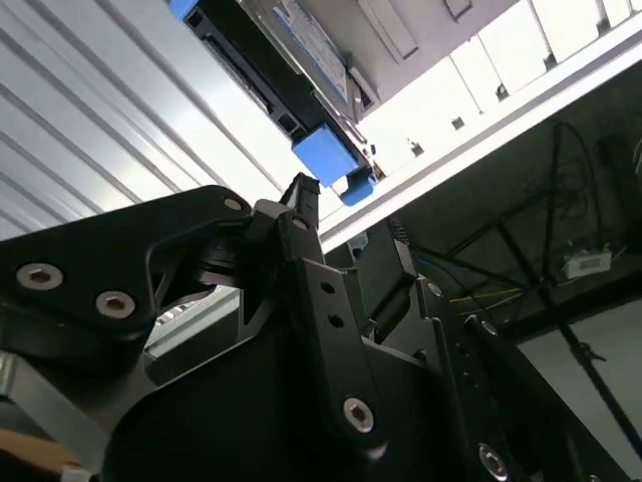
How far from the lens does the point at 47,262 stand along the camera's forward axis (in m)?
0.07

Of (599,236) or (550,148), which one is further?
(599,236)

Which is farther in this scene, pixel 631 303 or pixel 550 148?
pixel 631 303

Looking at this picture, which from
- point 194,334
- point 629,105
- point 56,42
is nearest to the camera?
point 56,42

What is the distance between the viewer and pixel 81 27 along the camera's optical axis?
0.29 m

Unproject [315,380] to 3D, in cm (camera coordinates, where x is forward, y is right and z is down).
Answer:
(6.8, -0.1, 2.4)

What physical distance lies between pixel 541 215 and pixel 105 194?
1370 mm

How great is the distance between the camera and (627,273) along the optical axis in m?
1.52

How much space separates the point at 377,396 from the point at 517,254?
1.32m

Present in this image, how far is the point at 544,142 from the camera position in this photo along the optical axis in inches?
47.64

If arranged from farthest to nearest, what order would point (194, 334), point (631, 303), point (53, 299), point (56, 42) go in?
point (631, 303), point (194, 334), point (56, 42), point (53, 299)

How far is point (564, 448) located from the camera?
8.5 centimetres

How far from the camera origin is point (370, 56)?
29.6 centimetres

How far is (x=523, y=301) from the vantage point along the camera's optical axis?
159.2 centimetres

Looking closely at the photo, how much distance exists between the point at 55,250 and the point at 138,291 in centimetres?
1.6

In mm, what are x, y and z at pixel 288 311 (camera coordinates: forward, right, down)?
(88, -7, 16)

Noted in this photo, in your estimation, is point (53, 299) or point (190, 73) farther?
point (190, 73)

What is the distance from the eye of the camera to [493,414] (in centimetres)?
8.0

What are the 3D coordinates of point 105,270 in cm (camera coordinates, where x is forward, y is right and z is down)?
(7.2, -3.9, 0.6)

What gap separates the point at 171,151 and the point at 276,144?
0.10m

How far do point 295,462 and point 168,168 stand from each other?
13.65 inches

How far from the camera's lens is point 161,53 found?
30.6 cm

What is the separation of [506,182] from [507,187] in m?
0.02
